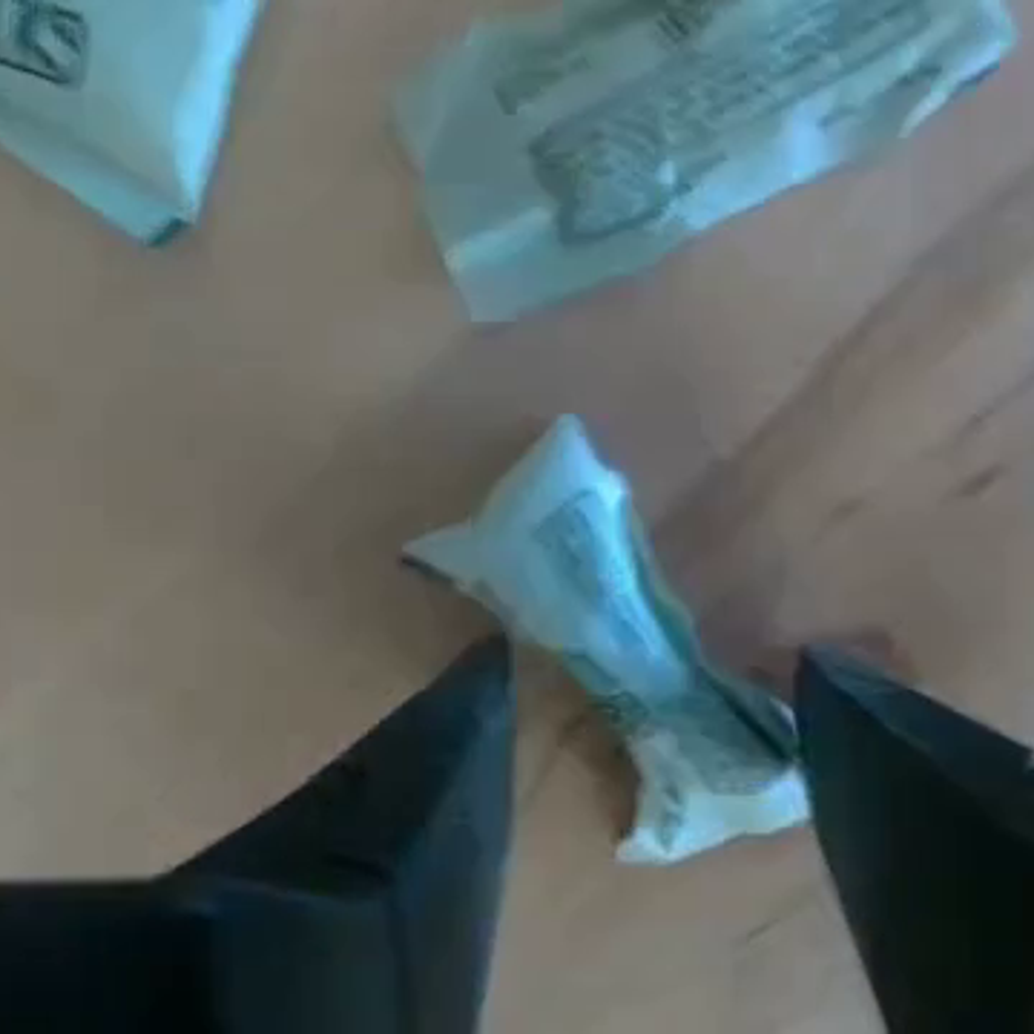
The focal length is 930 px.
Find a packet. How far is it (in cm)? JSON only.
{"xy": [621, 647], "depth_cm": 10.0}
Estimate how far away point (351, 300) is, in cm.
10.1
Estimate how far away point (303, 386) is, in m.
0.102
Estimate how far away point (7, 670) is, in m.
0.105
